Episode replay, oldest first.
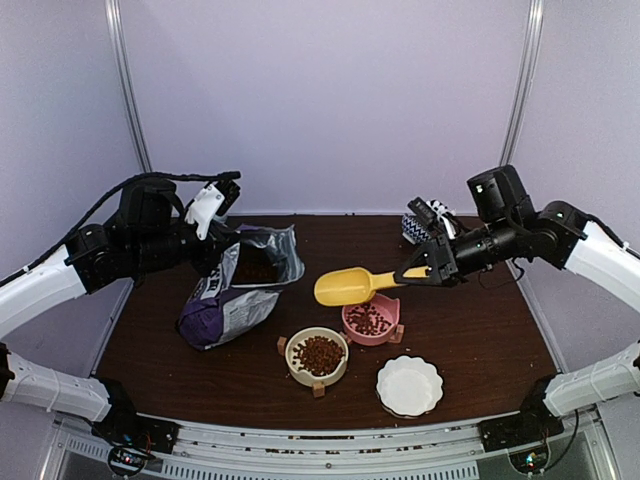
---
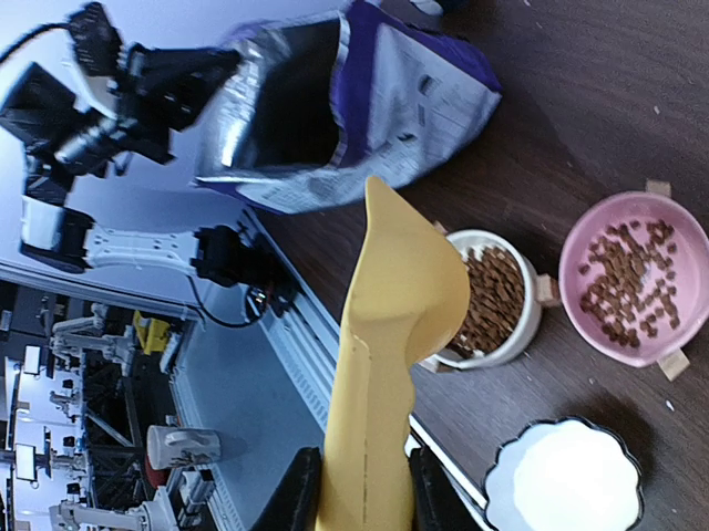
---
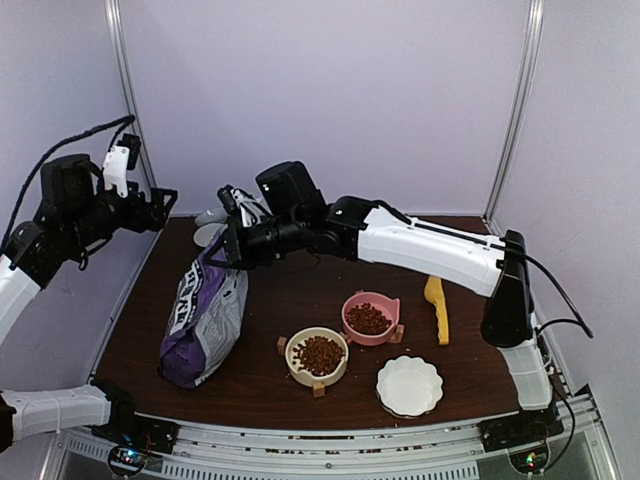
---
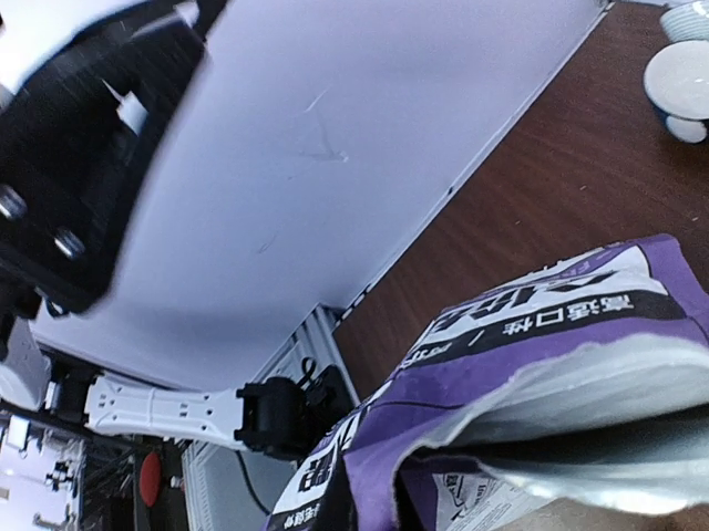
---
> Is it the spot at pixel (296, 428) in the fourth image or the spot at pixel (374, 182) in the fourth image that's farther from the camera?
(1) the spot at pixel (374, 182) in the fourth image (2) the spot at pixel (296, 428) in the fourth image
(1)
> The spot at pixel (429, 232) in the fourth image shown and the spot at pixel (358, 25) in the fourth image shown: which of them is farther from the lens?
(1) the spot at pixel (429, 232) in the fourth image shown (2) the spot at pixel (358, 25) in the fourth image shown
(1)
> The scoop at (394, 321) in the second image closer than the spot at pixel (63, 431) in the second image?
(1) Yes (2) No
(1)
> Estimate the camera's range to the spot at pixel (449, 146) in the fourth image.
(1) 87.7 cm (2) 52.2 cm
(2)
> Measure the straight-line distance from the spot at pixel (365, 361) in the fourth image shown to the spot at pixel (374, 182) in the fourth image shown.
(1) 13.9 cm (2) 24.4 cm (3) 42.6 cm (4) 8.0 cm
(2)
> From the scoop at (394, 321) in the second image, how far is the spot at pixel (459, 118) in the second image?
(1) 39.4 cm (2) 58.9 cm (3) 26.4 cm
(3)
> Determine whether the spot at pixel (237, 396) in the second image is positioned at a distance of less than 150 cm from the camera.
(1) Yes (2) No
(1)
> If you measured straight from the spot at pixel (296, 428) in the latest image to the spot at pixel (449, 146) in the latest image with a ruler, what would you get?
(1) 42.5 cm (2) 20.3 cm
(1)
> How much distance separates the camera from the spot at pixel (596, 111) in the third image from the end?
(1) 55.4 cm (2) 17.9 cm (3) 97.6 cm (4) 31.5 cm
(4)
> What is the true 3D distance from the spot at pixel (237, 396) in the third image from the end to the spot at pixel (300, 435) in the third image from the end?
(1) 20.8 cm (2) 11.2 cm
(1)
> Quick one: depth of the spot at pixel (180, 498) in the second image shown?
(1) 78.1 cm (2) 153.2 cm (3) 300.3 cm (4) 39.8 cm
(1)
